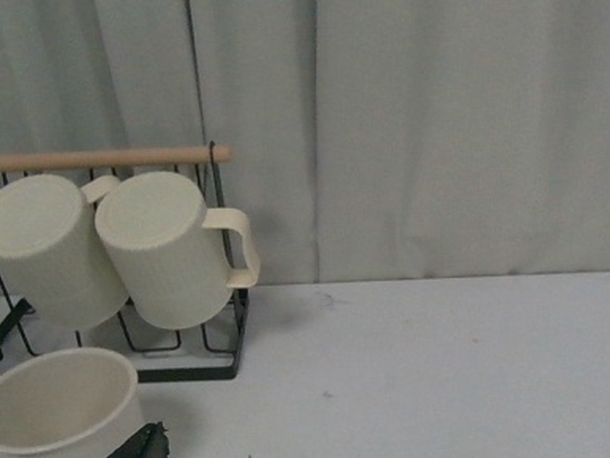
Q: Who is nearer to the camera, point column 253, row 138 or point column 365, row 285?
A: point column 253, row 138
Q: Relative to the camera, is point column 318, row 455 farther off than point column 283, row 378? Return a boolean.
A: false
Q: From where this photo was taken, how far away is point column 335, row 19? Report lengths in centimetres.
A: roughly 49.6 cm
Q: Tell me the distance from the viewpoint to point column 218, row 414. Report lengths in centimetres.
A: roughly 48.0 cm
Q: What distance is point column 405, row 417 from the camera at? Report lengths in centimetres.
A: roughly 46.4 cm
